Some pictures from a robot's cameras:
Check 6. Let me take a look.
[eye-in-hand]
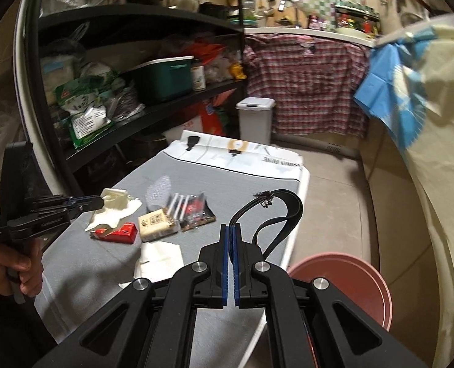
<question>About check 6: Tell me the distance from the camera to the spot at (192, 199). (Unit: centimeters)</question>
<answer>Close to 42 centimetres.</answer>
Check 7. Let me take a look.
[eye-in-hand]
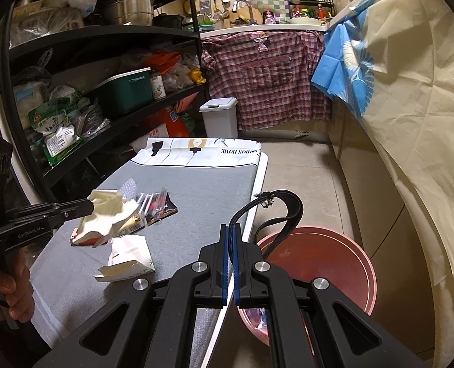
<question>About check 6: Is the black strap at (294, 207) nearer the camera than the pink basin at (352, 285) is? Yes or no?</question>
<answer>Yes</answer>
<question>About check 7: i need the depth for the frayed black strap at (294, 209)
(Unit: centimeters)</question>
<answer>Estimated at 13 centimetres.</answer>
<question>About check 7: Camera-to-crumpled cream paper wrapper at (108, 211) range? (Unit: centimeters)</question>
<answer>Close to 19 centimetres.</answer>
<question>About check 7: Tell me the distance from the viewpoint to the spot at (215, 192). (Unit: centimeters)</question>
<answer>Roughly 41 centimetres.</answer>
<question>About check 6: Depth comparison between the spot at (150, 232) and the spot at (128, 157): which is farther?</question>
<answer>The spot at (128, 157), by depth.</answer>
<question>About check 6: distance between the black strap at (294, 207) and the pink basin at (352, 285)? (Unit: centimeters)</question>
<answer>About 35 centimetres.</answer>
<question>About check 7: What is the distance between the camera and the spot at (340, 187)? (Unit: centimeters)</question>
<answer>Maybe 82 centimetres.</answer>
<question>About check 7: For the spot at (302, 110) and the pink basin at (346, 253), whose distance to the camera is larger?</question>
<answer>the spot at (302, 110)</answer>
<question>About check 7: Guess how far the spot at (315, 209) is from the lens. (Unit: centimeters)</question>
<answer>It's 74 centimetres away.</answer>
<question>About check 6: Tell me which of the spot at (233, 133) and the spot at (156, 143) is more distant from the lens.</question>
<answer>The spot at (233, 133) is further away.</answer>
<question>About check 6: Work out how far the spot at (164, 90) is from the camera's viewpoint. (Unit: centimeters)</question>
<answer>Estimated at 59 centimetres.</answer>
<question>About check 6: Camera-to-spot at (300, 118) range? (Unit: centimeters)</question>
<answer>Its depth is about 108 centimetres.</answer>
